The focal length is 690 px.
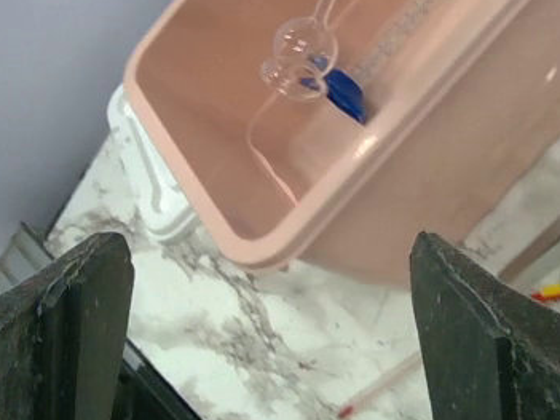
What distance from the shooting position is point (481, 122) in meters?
0.33

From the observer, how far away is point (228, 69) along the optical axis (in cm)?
48.9

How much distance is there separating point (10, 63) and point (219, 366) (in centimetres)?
38.2

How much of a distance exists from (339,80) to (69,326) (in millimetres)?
395

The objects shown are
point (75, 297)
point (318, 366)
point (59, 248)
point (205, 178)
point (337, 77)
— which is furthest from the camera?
point (59, 248)

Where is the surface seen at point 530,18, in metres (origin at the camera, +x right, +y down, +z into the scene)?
(0.111, -0.085, 0.299)

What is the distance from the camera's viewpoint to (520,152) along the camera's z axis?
0.38 m

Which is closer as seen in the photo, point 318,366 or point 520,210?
point 520,210

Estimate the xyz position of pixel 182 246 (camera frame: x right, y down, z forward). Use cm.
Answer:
(-8.0, 2.9, 57.7)

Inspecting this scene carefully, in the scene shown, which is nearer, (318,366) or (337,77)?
(318,366)

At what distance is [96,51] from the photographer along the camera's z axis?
2.384 ft

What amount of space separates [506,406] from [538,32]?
0.27 m

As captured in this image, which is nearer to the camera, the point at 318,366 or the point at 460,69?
the point at 460,69

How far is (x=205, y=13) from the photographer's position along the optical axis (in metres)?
0.46

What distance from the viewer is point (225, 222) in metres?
0.33

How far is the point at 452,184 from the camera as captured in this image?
358mm

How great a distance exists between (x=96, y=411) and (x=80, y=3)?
0.65m

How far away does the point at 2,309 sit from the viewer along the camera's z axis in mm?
103

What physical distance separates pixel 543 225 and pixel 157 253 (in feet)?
1.08

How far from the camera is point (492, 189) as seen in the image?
1.285 ft

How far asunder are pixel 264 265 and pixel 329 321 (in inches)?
6.13

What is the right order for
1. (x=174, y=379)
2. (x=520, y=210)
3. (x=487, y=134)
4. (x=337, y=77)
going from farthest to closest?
(x=174, y=379), (x=337, y=77), (x=520, y=210), (x=487, y=134)

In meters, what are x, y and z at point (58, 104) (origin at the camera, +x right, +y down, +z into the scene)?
(-0.233, -0.111, 0.724)
